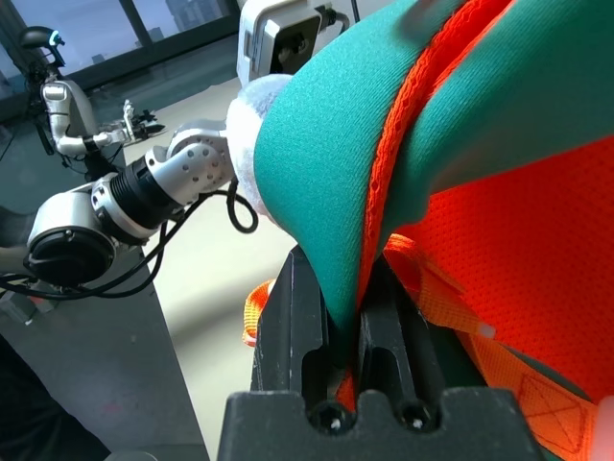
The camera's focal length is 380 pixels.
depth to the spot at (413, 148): 7.4 centimetres
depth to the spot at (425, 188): 8.0 centimetres
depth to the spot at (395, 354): 7.4 centimetres
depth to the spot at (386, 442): 5.3 centimetres
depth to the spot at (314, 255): 9.1 centimetres
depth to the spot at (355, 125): 7.7 centimetres
